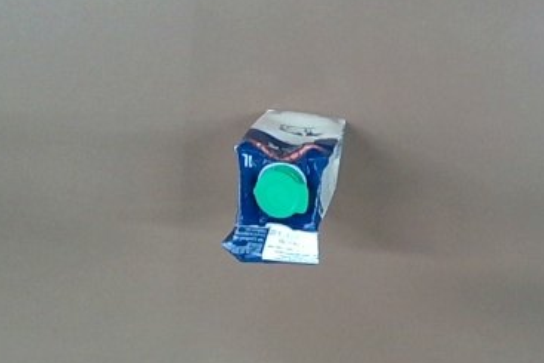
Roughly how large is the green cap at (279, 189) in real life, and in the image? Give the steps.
Actual size ≈ 3.4 cm
Edges: (255, 198), (306, 181)
Size in the image = √((306 - 255)² + (198 - 181)²) = 54 px
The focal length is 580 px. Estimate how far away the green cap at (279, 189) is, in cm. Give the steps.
Distance = focal length · actual size / size in the image = 580 · 3.4 / 54 = 36.5 cm
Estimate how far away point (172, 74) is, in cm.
53.1
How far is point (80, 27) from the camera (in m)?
0.52
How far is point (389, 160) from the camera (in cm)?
54.6
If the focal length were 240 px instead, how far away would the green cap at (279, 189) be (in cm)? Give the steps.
Distance = focal length · actual size / size in the image = 240 · 3.4 / 54 = 15.1 cm
